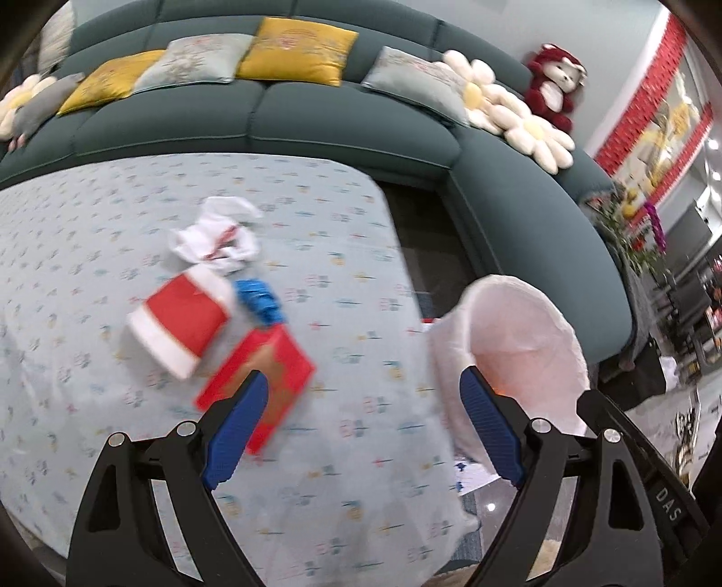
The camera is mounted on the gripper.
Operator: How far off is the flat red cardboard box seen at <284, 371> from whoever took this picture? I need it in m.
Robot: about 0.197 m
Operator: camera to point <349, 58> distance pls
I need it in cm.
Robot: about 88.5 cm
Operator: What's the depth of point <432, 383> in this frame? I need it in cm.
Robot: about 25.5 cm
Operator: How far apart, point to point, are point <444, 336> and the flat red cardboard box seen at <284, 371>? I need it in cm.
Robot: about 16.6 cm
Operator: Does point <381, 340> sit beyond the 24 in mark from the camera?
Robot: no
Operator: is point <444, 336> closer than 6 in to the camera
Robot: no
